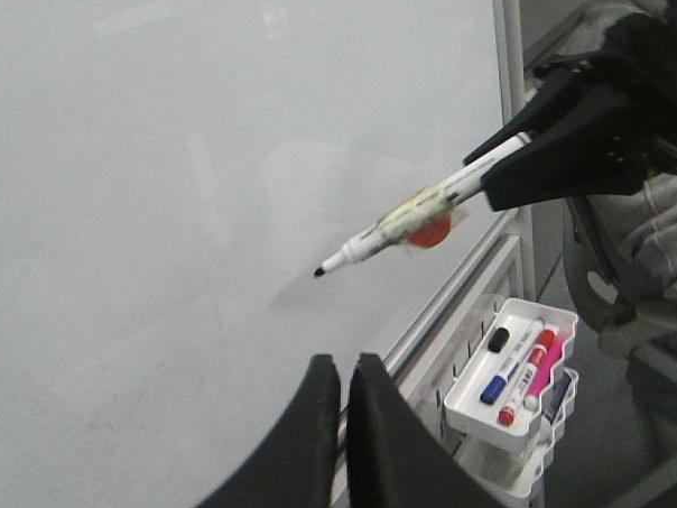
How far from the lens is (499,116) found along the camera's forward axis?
0.575 meters

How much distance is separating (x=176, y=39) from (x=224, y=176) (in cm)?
6.8

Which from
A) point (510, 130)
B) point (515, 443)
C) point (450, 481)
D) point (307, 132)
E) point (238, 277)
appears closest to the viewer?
point (450, 481)

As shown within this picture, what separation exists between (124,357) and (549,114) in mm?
233

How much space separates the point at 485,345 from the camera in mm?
642

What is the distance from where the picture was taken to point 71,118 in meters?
0.217

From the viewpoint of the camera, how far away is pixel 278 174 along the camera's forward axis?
1.032 ft

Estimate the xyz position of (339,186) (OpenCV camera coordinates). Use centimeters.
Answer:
(0.0, -4.4, 36.2)

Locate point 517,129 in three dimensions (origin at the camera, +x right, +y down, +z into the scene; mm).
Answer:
(90, -63, 277)

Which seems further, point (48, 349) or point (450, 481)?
point (48, 349)

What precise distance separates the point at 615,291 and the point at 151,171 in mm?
765

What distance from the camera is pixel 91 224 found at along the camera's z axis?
23.0cm

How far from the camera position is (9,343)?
0.695 feet

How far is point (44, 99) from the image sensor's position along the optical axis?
0.208 m

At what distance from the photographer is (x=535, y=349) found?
0.620 meters

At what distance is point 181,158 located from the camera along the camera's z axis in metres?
0.261

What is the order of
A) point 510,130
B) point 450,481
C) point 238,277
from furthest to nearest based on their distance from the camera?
point 238,277, point 510,130, point 450,481

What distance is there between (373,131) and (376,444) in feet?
1.078

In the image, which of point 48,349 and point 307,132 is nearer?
point 48,349

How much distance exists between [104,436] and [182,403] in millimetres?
40

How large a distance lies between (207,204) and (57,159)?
7.6 cm

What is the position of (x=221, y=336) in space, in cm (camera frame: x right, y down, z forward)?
(-6.2, 4.4, 29.4)

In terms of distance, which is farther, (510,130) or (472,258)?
(472,258)
